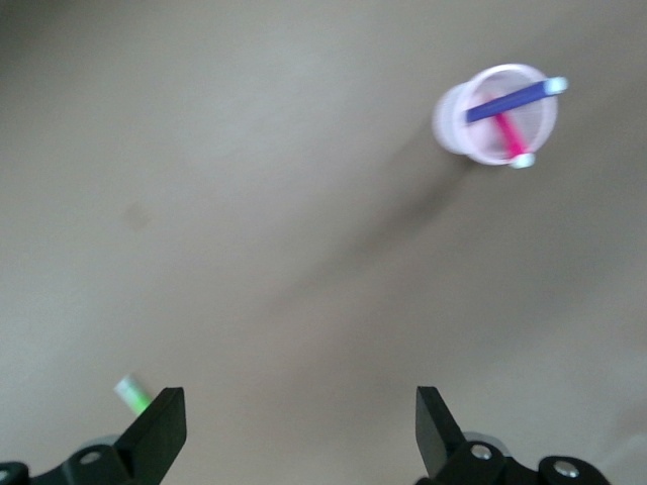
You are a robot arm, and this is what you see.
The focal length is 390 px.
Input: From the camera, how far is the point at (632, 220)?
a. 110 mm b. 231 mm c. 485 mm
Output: c
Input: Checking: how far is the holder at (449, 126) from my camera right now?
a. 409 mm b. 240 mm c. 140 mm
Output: a
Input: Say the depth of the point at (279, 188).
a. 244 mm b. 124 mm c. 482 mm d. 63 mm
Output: c
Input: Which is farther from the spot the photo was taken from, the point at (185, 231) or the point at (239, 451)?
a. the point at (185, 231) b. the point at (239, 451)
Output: b
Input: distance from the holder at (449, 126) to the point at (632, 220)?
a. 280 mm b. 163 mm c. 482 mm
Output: a
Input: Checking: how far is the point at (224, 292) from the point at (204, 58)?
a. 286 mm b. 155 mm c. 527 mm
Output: a
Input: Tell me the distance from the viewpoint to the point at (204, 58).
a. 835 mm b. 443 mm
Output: b
